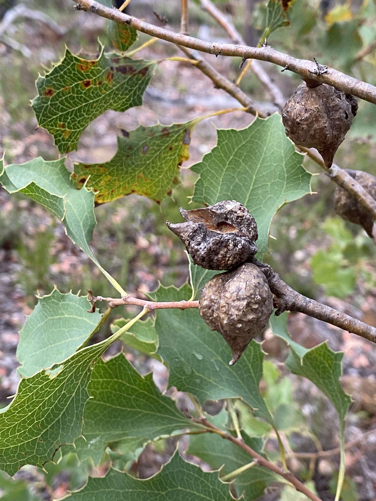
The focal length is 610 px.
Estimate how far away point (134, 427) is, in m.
0.225
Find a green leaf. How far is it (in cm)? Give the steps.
Position in the image: (253, 172)
Edges: (192, 170), (310, 174)
Span in the image = sqrt((310 - 192)**2 + (174 - 170)**2) = 118 px
Actual span ~ 4.1 cm
Distance from the camera = focal length * actual span / span in the image = 610 * 4.1 / 118 = 21.2 cm
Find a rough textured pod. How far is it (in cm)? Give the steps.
Position in the image: (236, 305)
Edges: (230, 364), (243, 263)
Span in the image = sqrt((243 - 230)**2 + (364 - 263)**2) = 102 px
Actual span ~ 2.6 cm
Distance from the camera = focal length * actual span / span in the image = 610 * 2.6 / 102 = 15.5 cm
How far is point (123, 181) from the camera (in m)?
0.233
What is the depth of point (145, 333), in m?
0.240
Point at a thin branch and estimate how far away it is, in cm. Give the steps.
Position in the image: (142, 302)
Edges: (88, 298), (198, 306)
Span in the image = sqrt((198 - 88)**2 + (306 - 298)**2) = 110 px
Actual span ~ 3.2 cm
Distance from the camera = focal length * actual span / span in the image = 610 * 3.2 / 110 = 17.7 cm
